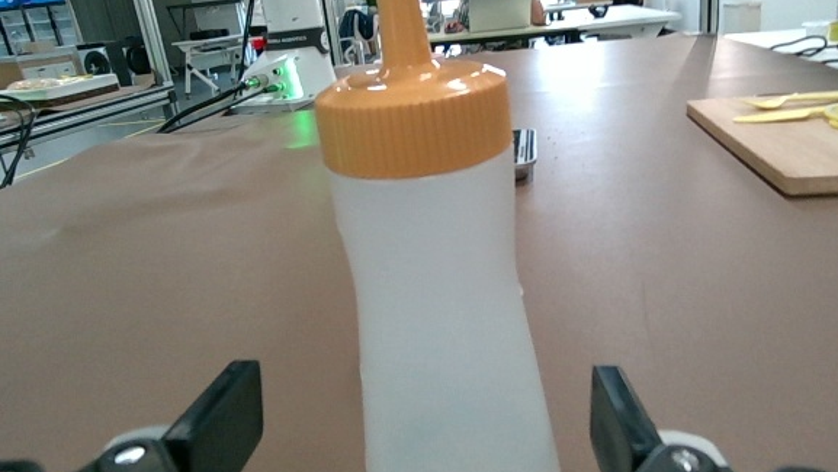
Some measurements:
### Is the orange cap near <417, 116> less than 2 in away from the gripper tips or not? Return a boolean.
false

